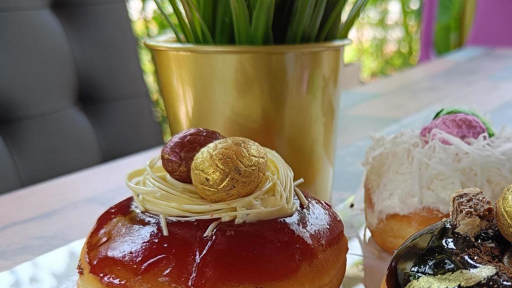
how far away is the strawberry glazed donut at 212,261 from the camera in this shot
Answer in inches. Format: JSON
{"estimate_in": 10.6}
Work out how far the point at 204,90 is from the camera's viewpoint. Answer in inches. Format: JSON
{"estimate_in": 13.8}
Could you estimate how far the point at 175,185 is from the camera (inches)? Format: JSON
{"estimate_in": 11.8}
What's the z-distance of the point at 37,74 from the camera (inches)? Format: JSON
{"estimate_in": 21.0}
